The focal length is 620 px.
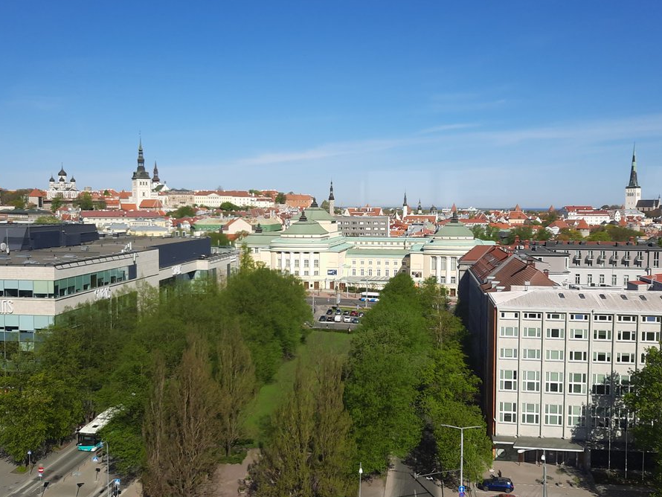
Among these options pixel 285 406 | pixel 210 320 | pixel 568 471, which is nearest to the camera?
pixel 285 406

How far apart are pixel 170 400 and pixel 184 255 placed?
41098mm

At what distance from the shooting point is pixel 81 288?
47.6 m

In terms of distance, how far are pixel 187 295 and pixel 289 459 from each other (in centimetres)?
2334

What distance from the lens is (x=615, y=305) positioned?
37832 mm

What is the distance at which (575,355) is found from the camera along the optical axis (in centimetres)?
3762

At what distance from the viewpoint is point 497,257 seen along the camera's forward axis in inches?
2792

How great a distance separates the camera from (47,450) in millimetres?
39484

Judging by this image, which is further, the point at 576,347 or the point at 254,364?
the point at 254,364

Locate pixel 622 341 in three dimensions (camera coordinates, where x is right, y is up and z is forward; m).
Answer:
(17.57, -5.59, 37.12)

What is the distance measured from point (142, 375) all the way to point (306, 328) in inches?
1421

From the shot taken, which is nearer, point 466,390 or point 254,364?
point 466,390

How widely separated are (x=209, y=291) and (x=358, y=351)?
2058 cm

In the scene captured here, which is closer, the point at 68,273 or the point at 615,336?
the point at 615,336

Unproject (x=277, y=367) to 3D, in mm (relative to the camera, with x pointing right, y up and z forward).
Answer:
(-4596, -10326, 53276)

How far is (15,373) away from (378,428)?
2192 cm

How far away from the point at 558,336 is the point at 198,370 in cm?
2165

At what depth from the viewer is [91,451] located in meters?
39.7

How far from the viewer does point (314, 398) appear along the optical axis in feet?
102

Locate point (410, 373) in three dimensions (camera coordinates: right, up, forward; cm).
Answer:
(468, -742, 3645)

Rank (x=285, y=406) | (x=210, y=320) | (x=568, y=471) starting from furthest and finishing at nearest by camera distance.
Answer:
1. (x=210, y=320)
2. (x=568, y=471)
3. (x=285, y=406)

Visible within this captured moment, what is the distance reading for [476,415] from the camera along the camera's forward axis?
3535 cm

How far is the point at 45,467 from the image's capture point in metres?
37.4
